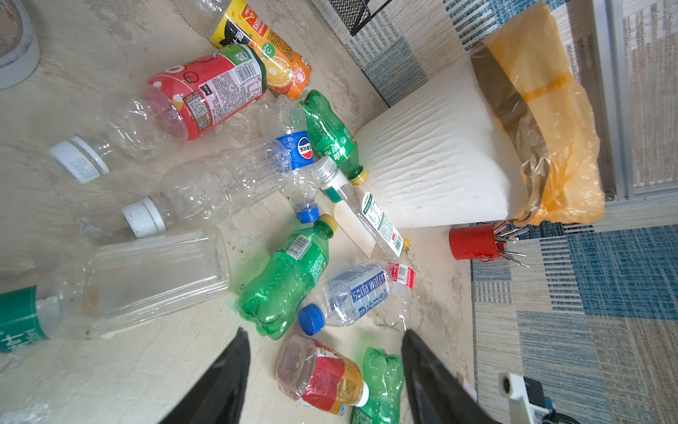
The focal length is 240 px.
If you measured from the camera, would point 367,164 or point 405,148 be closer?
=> point 405,148
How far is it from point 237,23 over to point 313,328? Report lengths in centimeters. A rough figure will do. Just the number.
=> 35
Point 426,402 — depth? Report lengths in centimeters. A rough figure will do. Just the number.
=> 8
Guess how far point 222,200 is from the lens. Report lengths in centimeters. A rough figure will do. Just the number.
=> 23
